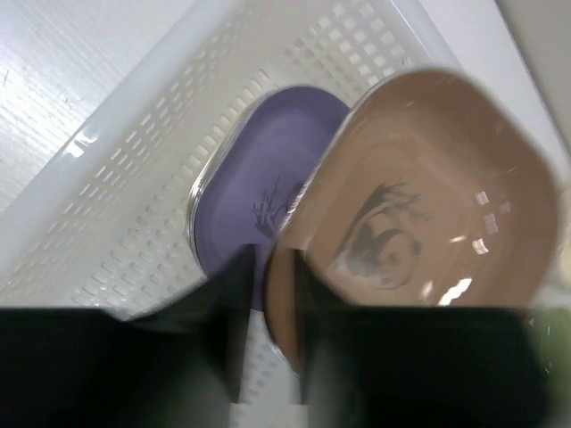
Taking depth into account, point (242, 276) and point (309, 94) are 15.9 cm apart.
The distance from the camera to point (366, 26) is 21.6 cm.
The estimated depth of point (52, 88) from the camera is 21.7 cm.
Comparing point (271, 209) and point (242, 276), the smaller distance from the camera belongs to point (242, 276).
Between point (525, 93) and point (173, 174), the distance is 42.1 cm.
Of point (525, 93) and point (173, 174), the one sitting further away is point (525, 93).
